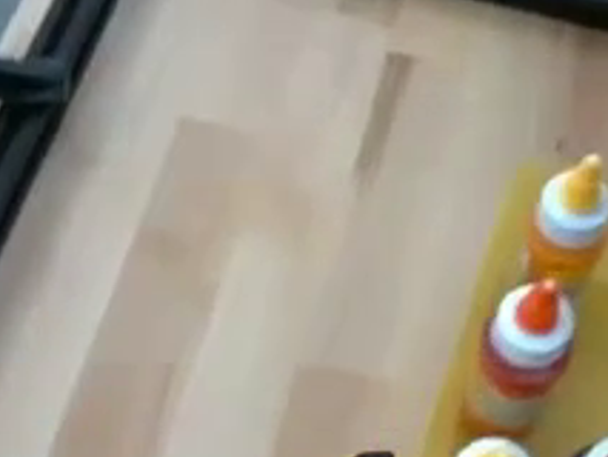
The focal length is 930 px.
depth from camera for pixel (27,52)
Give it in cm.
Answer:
48.2
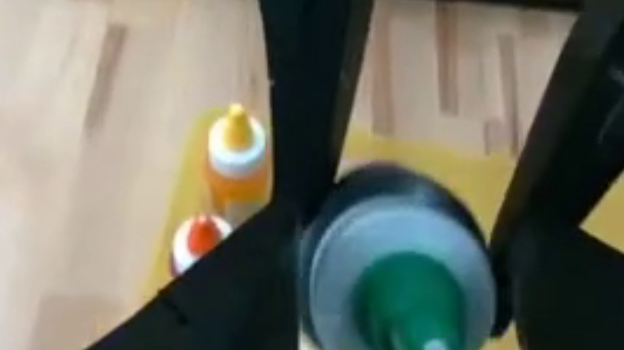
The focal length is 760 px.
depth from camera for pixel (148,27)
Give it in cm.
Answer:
49.6
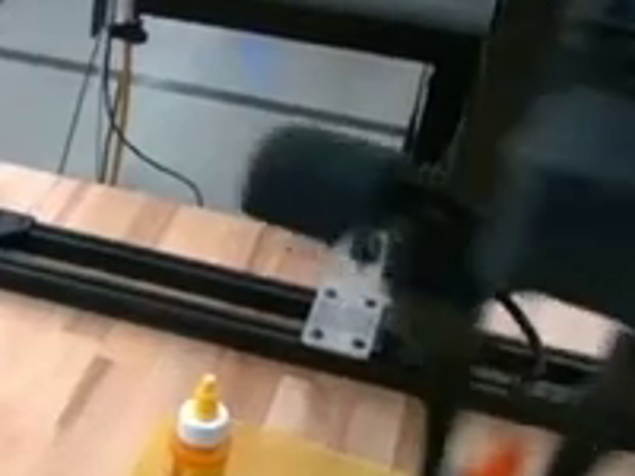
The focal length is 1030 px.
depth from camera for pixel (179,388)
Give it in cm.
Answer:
71.7
